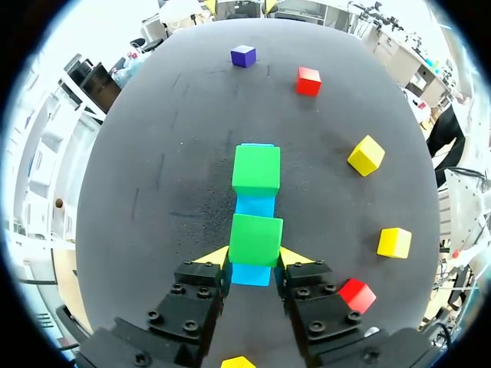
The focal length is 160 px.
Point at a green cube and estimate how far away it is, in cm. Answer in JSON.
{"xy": [255, 244], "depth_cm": 8.9}
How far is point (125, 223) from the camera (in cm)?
15.6
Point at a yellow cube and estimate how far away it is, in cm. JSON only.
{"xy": [367, 155], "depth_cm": 13.6}
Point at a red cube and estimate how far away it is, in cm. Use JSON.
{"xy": [309, 82], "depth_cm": 17.3}
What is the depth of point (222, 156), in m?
0.17
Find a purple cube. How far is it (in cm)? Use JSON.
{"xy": [242, 54], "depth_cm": 19.1}
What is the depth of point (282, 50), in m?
0.23
